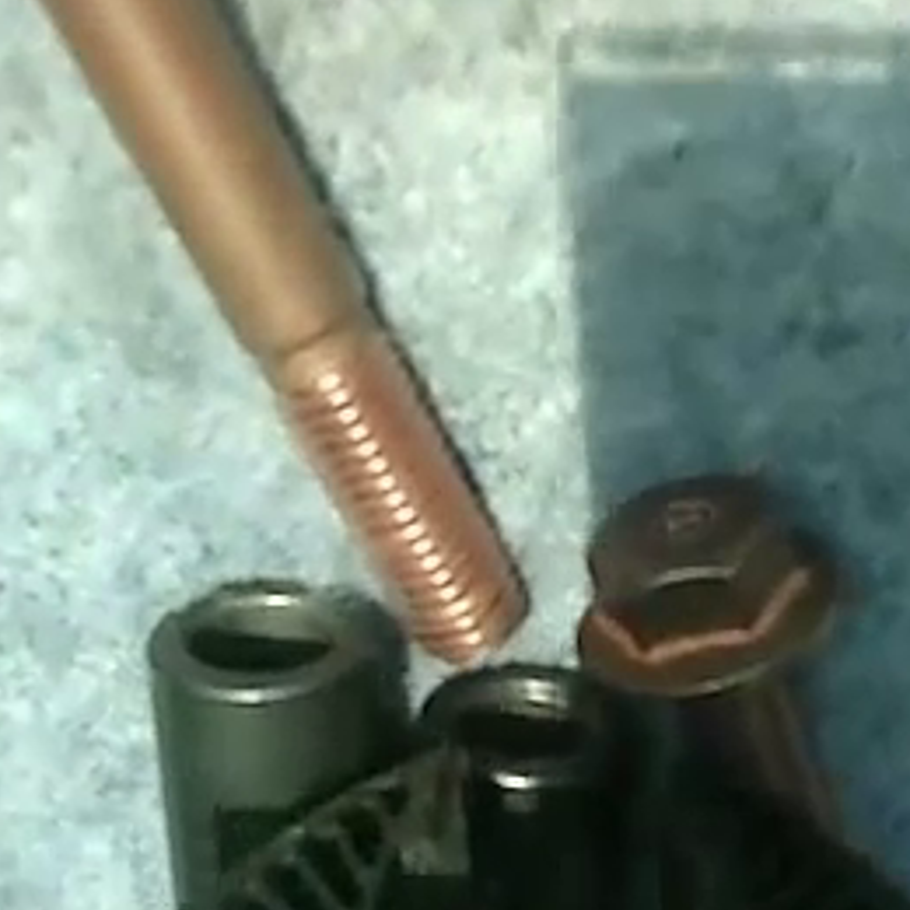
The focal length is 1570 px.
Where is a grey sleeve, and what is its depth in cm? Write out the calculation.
Position in the image: (271, 701)
Edges: (160, 748), (410, 720)
Size in pixels = √((410 − 160)² + (748 − 720)²) = 252 px
Physical size ≈ 1.9 cm
Depth = focal length × physical size / size in pixels = 1570 × 1.9 / 252 = 11.8 cm
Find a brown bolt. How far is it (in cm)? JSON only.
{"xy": [705, 596], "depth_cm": 10.8}
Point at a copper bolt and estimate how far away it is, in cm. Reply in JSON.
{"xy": [176, 131], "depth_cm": 10.3}
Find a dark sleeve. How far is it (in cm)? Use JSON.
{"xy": [516, 880], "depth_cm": 11.4}
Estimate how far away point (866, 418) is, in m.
0.122
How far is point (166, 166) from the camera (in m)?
0.104
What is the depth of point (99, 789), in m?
0.138
